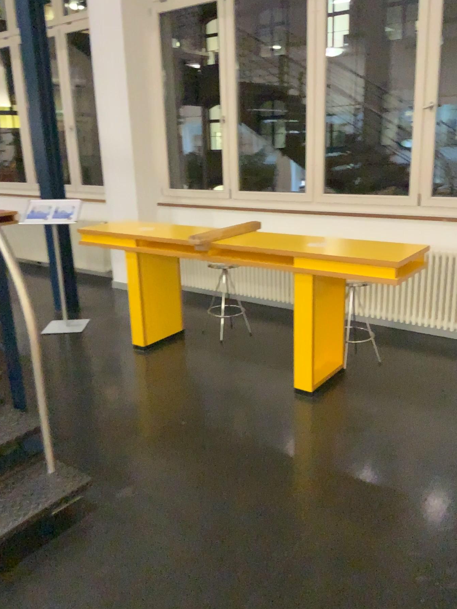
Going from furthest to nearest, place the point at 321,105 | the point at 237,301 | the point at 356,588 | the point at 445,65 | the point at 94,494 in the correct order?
the point at 237,301
the point at 321,105
the point at 445,65
the point at 94,494
the point at 356,588

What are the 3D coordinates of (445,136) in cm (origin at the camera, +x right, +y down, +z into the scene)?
(159, -123, 391)

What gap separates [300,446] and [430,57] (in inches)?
114

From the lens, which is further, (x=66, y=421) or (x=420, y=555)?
(x=66, y=421)

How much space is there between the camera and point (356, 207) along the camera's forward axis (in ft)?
14.3

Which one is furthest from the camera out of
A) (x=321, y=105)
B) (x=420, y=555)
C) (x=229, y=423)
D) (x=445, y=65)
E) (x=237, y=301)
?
(x=237, y=301)

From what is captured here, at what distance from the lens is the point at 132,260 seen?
4058 mm

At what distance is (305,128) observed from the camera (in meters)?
4.49

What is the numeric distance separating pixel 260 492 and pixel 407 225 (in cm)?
260

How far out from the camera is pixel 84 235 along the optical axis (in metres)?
4.33

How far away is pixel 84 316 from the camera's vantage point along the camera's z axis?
4.92 m

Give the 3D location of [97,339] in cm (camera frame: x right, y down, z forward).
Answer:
(-104, 28, 433)

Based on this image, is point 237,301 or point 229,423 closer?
point 229,423

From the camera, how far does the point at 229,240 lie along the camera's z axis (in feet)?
11.3

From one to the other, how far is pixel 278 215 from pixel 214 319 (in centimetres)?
108

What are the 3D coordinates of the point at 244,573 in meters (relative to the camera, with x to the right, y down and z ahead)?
(0.06, 0.96, 1.96)

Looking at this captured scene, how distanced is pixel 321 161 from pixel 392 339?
163 centimetres

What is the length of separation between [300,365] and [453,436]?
3.02 feet

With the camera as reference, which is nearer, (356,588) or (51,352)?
(356,588)

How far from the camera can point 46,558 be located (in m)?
2.07

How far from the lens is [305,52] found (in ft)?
14.3

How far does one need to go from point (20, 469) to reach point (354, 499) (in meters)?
1.43

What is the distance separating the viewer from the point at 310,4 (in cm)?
424
